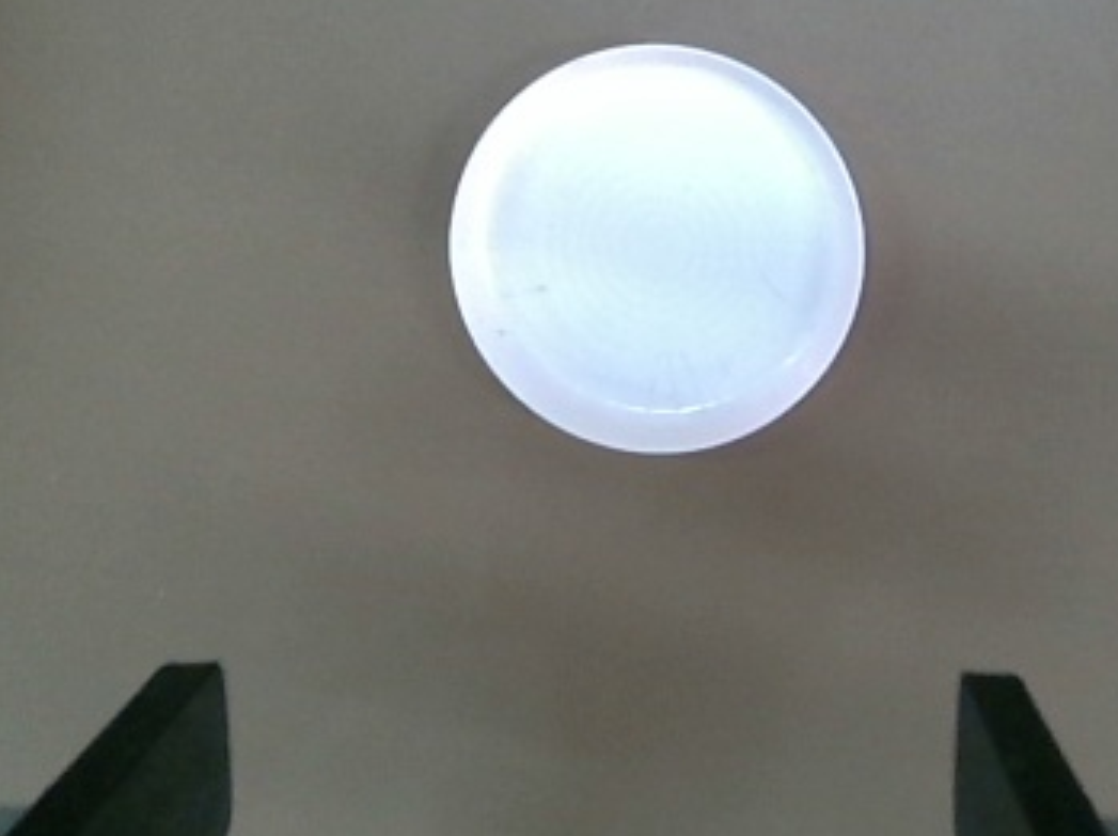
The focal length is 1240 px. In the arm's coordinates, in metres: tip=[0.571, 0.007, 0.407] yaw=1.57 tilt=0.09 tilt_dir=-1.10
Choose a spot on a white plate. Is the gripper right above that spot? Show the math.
White plate: at (655, 216)
Going straight down, the gripper lands at: (724, 245)
Gap right in the picture ≈ -0.031 m
Gap up in the picture ≈ 0.013 m
Picture right, in the arm's axes = (cos(yaw), sin(yaw)) = (cos(1.57), sin(1.57)) = (0.001, 1.000)
Picture up, in the arm's axes = (-sin(yaw), cos(yaw)) = (-1.000, 0.001)
Move = gap right * picture right + gap up * picture up = -0.031 * (0.001, 1.000) + 0.013 * (-1.000, 0.001) = (-0.013, -0.031) m
Goal = tip + move = (0.571, 0.007) + (-0.013, -0.031) = (0.558, -0.024) m
Distance to move = sqrt((-0.013)^2 + (-0.031)^2) = 0.034 m
Lined up (within 0.02 m)? 0.034 >= 0.02, so no
